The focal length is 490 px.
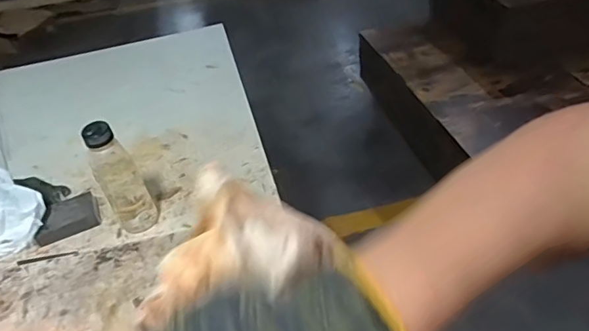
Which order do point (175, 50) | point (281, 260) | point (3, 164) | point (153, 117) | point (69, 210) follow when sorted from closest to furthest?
point (281, 260), point (69, 210), point (3, 164), point (153, 117), point (175, 50)

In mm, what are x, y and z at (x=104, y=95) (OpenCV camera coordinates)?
(-474, -175, 1209)

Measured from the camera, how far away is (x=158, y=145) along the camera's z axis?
101.0 cm

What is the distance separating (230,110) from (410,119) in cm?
117.4

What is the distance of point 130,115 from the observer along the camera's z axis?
3.747 ft

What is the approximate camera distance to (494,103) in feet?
6.150

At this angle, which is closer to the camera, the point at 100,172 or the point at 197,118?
the point at 100,172

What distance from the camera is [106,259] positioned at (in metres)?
0.744

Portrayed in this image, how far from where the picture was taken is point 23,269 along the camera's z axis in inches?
29.89

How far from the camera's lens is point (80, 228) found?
2.658 feet

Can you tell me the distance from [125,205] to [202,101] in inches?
17.40

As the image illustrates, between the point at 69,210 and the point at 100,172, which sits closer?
the point at 100,172

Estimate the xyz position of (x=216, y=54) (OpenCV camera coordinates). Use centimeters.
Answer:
(-20.8, -29.5, 128.9)

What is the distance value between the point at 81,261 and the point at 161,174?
22.4 cm

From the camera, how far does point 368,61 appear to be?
2.482m

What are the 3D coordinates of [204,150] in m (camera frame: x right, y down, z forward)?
(-0.187, -0.032, 1.010)

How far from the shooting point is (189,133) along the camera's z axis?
3.527 feet

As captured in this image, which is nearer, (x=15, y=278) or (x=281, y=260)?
(x=281, y=260)

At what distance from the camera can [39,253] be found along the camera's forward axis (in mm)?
790

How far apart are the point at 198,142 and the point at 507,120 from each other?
1135 mm

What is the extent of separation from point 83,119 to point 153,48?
1.166 ft

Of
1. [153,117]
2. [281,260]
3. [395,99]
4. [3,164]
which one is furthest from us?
[395,99]

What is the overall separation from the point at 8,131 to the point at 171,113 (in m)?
0.359
